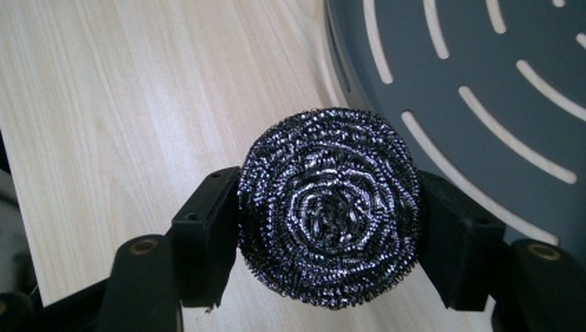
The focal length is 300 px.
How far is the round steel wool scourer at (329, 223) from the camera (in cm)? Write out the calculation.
Physical size ≈ 4.7 cm
Opposite edges: (327, 110), (332, 309)
Size in the image = √((332 − 327)² + (309 − 110)²) = 199 px
Distance from the camera = focal length × physical size / size in the image = 300 × 4.7 / 199 = 7.1 cm
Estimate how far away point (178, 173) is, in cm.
20.0
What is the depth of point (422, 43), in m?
0.197
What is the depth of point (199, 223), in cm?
6.3
